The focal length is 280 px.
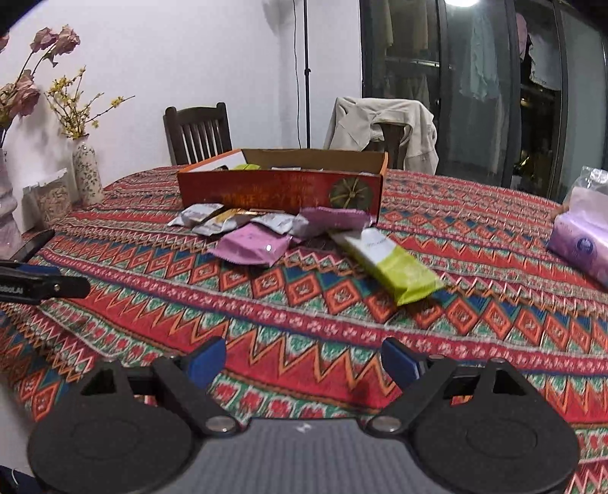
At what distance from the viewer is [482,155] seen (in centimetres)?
202.8

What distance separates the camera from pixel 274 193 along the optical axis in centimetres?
38.5

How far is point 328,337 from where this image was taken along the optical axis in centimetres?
20.2

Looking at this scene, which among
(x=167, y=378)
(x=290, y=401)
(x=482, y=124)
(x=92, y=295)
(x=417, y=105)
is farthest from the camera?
(x=482, y=124)

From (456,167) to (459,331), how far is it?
246.4cm

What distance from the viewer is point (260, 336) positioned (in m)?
0.20

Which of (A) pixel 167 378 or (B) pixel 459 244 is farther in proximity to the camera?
(B) pixel 459 244

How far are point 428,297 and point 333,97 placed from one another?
1.91m

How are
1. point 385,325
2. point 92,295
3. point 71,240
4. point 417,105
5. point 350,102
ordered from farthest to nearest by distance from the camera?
point 350,102, point 417,105, point 71,240, point 92,295, point 385,325

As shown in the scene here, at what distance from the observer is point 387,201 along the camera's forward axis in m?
0.46

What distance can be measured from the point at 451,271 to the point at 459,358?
0.12 m

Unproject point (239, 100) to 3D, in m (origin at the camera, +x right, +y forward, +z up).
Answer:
(-0.368, 1.328, 0.966)

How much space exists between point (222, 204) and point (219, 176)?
44 millimetres

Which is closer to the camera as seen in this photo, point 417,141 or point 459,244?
point 459,244

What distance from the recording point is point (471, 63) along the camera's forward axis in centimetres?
157.3

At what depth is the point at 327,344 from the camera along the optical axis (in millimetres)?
196

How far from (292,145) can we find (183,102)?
112.1 centimetres

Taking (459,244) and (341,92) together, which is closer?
(459,244)

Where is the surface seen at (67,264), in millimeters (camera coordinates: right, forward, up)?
(-357, 311, 15)

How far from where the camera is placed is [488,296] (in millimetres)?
230

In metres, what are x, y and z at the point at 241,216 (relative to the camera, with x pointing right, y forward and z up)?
(-0.085, 0.361, 0.076)

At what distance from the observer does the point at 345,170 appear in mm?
544

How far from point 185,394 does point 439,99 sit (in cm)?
217.7
